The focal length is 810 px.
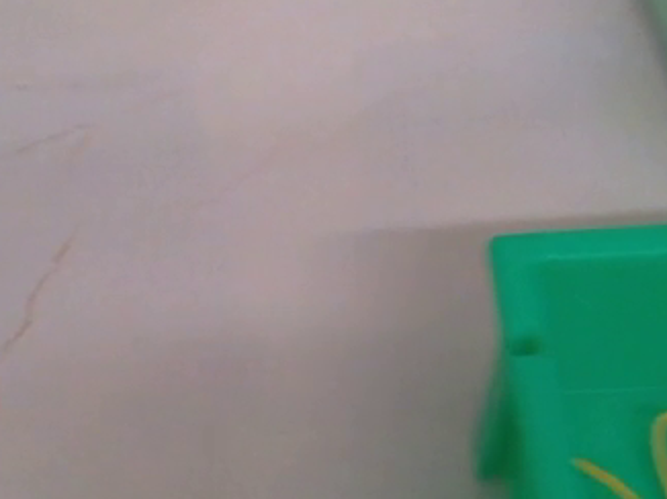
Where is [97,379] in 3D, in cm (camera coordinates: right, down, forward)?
(-8.7, 4.8, 28.7)

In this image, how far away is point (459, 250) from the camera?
0.32 metres

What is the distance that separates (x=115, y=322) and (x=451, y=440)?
132 millimetres

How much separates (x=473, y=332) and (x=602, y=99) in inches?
5.24

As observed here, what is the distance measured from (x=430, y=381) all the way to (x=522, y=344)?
8.4 cm

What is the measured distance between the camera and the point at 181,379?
28.6cm

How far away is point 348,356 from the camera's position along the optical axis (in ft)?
0.95

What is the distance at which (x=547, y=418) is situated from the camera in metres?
0.19

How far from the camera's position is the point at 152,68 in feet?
1.28

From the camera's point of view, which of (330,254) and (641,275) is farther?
(330,254)

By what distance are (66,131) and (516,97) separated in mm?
202

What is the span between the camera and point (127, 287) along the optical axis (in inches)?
12.28

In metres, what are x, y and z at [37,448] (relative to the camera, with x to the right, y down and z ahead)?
(-0.104, 0.070, 0.270)

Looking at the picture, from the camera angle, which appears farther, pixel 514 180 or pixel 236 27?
pixel 236 27

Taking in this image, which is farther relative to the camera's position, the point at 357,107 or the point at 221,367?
the point at 357,107

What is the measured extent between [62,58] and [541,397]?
0.31 metres

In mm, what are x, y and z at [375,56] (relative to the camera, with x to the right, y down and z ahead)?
(19, -89, 387)

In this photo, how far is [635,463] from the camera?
258mm

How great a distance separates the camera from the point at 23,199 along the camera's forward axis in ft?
1.12

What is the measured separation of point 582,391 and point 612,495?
0.04m

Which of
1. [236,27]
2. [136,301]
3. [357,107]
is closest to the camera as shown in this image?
[136,301]

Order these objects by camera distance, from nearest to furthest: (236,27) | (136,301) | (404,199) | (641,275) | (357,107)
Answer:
(641,275), (136,301), (404,199), (357,107), (236,27)

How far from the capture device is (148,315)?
30.4 centimetres
